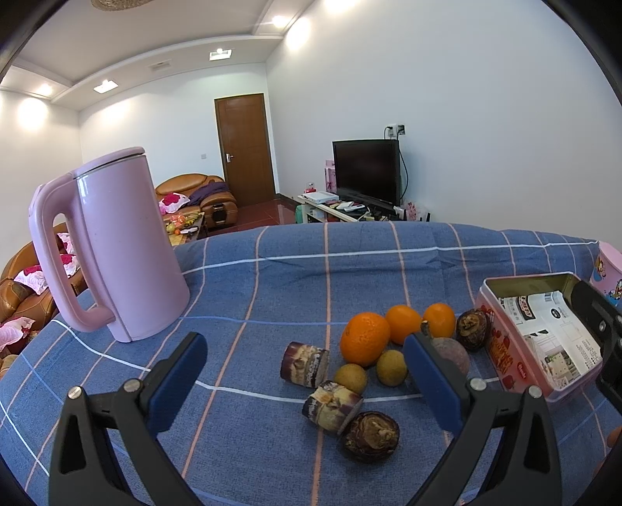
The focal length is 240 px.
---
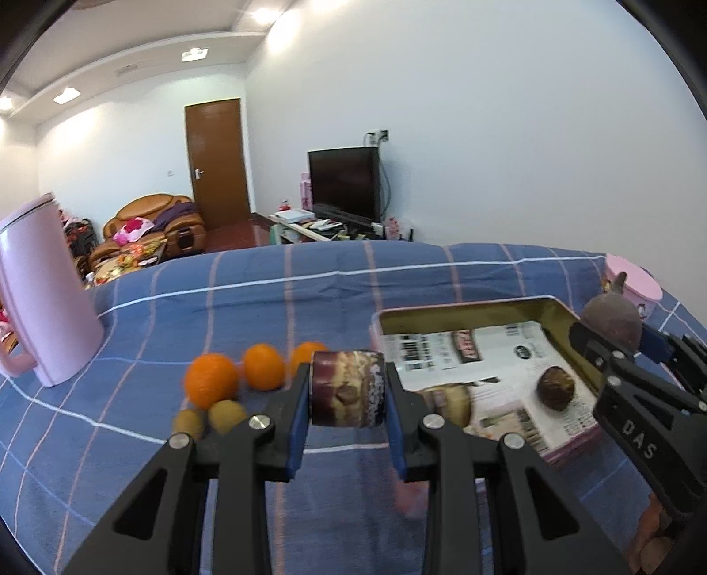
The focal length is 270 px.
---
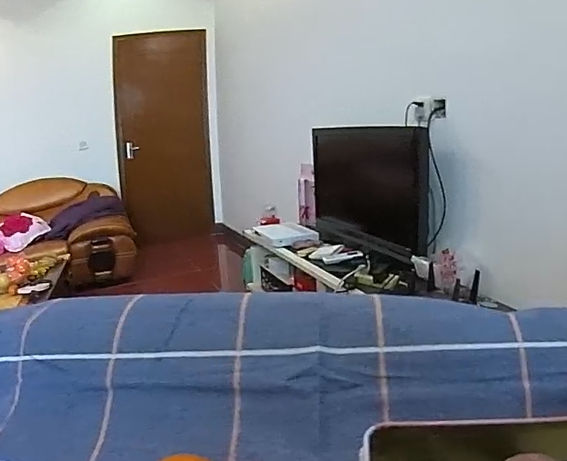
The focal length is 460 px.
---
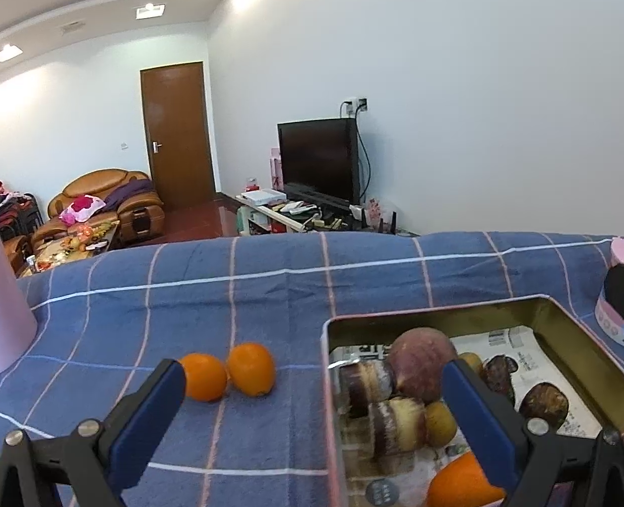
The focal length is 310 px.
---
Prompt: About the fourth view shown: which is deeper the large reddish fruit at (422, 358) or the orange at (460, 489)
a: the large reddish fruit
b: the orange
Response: a

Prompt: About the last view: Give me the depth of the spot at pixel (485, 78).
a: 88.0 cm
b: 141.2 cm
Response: a

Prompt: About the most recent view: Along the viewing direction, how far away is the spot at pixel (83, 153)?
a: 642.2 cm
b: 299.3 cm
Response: b

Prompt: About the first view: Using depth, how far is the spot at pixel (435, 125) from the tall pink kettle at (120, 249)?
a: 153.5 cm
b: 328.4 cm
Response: a

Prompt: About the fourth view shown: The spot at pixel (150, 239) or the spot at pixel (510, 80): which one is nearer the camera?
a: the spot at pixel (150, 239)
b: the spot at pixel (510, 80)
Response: b

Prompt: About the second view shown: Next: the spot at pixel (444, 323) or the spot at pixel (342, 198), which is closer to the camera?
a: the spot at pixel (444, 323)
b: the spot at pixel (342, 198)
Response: a

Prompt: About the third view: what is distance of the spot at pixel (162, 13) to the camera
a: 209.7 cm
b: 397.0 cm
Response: b

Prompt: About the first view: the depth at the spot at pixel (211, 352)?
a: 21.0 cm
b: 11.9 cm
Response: a

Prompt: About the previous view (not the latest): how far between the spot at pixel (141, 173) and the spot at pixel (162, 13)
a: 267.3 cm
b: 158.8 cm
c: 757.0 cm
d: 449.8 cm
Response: b

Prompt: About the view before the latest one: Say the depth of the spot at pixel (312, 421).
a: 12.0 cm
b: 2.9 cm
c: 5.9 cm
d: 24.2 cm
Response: d

